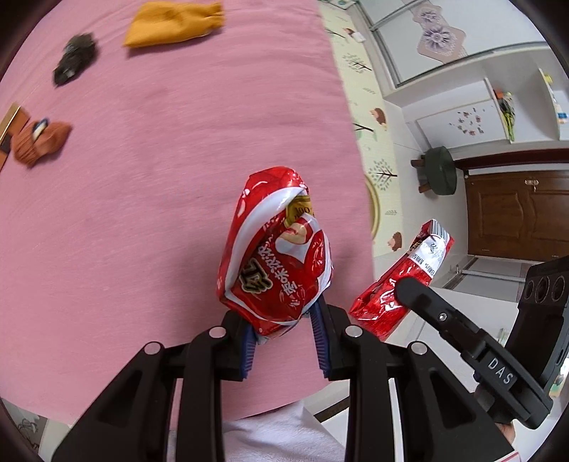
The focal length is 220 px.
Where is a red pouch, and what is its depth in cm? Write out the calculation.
Location: (275, 268)
Opposite edges: (257, 335), (301, 178)
Span in pixels = √((301 - 257)² + (335 - 178)²) = 163 px
Actual span ≈ 7.1 cm
Distance = focal length × actual span / span in pixels = 220 × 7.1 / 163 = 9.6 cm
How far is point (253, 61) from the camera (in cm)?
22.7
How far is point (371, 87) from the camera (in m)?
1.062
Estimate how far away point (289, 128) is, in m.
0.257
